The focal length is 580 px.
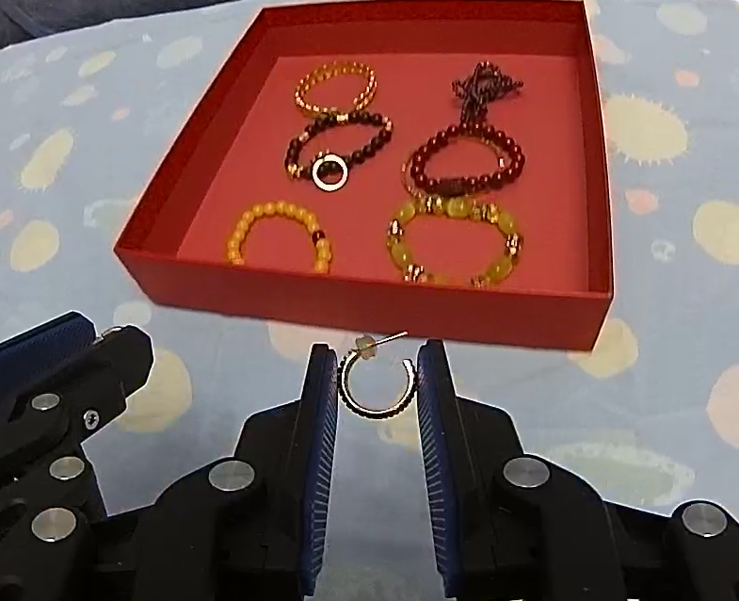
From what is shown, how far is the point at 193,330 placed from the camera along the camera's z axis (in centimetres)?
30.8

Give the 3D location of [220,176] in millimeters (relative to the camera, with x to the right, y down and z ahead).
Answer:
(-99, -80, 371)

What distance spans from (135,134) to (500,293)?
32.4 centimetres

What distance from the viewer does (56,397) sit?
0.380 feet

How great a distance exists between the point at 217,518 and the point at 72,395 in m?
0.069

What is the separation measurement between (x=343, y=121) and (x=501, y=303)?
0.642 feet

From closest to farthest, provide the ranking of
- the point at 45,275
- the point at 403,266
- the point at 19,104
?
the point at 403,266 → the point at 45,275 → the point at 19,104

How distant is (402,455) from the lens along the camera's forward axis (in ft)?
0.835

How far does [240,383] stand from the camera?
287mm

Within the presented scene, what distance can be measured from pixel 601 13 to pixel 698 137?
0.483 ft

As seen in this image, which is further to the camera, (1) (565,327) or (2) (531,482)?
(1) (565,327)

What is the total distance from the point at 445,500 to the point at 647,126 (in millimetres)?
331

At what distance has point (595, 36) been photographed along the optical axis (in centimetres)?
38.2

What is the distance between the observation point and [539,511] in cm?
7.5

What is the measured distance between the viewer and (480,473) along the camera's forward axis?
0.087m

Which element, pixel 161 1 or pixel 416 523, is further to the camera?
pixel 161 1

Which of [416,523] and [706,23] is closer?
[416,523]

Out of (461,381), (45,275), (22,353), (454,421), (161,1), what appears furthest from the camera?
(161,1)

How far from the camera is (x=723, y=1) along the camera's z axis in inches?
15.71

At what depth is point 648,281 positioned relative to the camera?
0.276 m

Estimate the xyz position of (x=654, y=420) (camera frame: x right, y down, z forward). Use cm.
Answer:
(12.7, 5.8, 23.8)

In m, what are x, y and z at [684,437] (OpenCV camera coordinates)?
(0.140, 0.066, 0.230)

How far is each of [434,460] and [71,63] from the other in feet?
1.935
